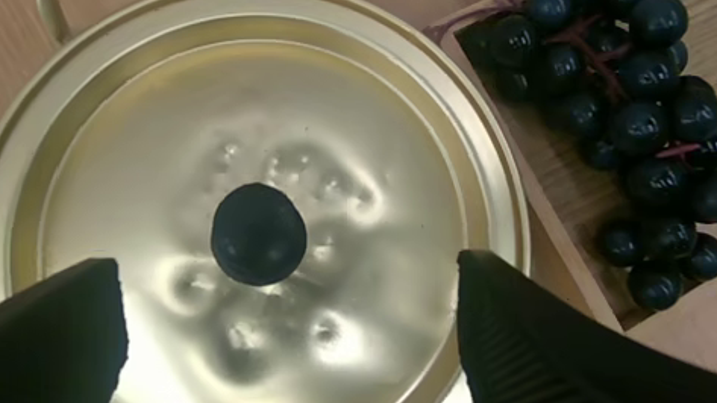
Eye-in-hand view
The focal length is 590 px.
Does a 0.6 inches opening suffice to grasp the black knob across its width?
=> No
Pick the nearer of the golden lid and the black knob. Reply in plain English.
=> Comparing the golden lid with the black knob, the nearer to the camera is the black knob.
